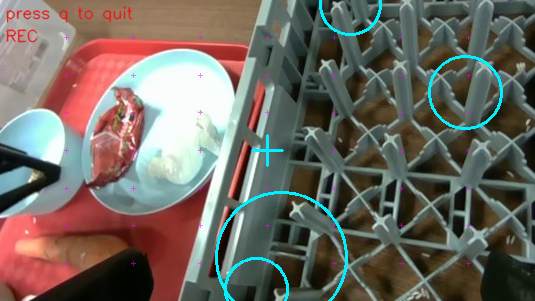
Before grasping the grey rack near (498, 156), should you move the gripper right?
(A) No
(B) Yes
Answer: B
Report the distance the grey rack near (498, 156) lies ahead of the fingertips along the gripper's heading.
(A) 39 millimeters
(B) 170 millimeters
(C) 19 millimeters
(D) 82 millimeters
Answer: B
